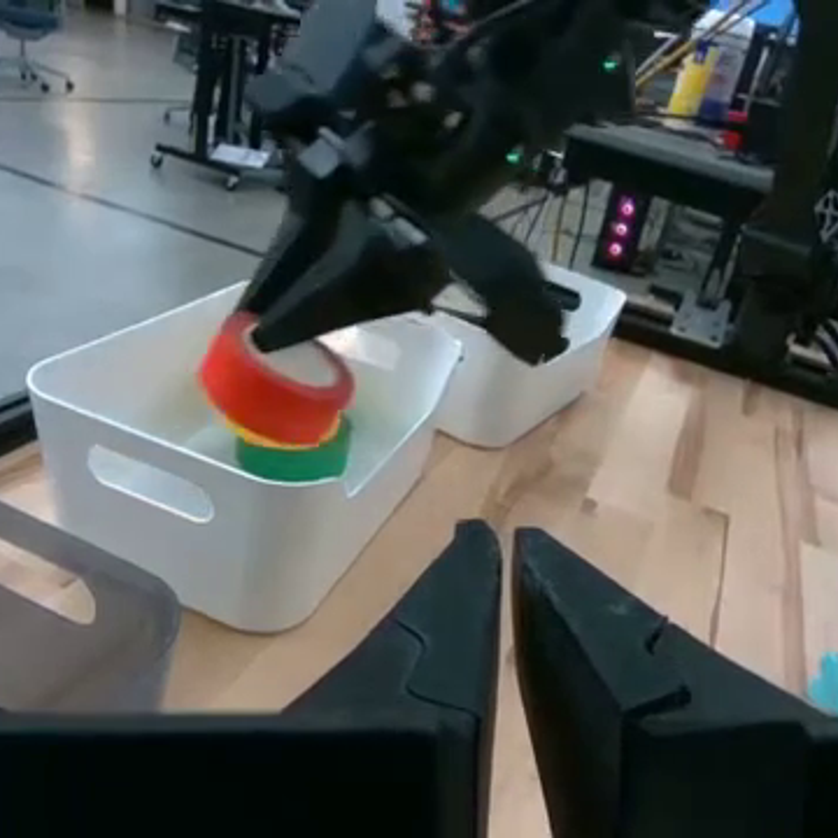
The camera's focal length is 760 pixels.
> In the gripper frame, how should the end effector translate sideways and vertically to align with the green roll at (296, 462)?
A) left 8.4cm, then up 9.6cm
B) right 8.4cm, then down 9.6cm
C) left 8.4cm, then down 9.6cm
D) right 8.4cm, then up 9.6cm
C
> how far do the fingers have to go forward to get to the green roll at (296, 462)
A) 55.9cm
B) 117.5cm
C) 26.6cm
C
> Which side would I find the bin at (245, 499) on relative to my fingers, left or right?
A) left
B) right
A
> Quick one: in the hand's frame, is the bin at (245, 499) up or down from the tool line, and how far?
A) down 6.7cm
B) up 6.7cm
A
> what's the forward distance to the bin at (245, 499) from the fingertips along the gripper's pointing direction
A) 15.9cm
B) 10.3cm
A
